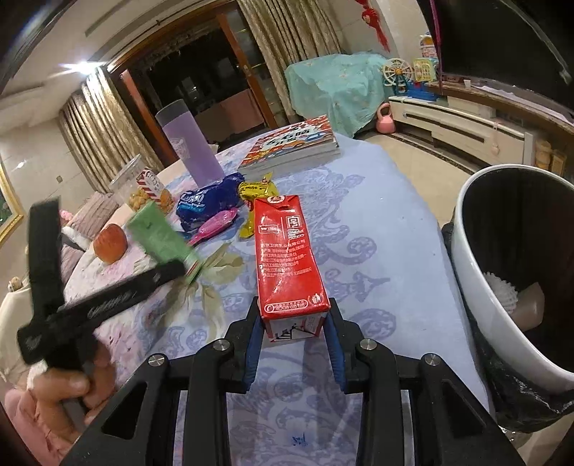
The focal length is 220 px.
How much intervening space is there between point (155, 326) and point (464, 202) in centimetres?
29.5

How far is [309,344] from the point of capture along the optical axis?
125mm

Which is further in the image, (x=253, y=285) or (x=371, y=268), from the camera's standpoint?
(x=253, y=285)

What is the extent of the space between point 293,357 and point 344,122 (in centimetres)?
174.4

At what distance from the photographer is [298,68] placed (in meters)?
1.705

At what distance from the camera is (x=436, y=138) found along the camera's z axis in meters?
1.093

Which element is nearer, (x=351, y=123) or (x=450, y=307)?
(x=450, y=307)

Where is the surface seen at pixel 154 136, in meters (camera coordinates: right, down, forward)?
(-1.755, -1.399, 2.163)

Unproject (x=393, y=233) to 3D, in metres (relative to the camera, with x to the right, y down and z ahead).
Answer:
(0.075, -0.010, 0.152)

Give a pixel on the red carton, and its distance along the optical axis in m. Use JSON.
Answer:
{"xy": [283, 258], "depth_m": 0.112}

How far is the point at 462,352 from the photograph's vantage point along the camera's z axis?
0.253 feet

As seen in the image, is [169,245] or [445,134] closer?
[169,245]

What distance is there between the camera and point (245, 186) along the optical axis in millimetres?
231

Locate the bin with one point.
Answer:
(495, 287)

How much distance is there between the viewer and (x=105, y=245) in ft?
1.169

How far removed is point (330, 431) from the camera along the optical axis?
0.083m

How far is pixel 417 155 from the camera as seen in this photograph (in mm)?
1181

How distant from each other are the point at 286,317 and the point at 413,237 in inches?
4.23
